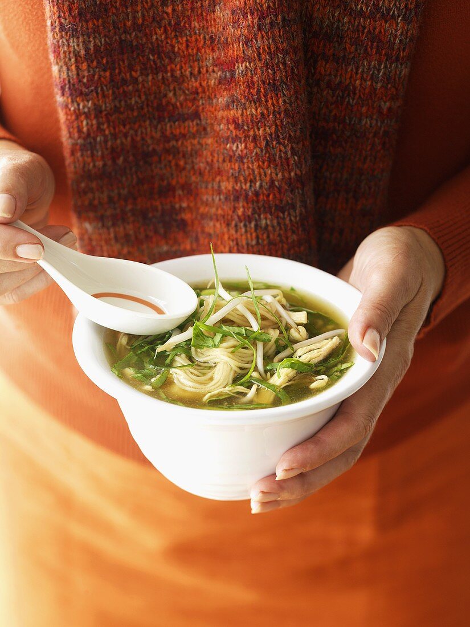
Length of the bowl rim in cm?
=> 14.8 cm
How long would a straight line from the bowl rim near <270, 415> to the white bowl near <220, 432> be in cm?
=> 3.0 cm
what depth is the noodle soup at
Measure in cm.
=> 48.6 cm
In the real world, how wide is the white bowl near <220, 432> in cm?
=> 14.0 cm
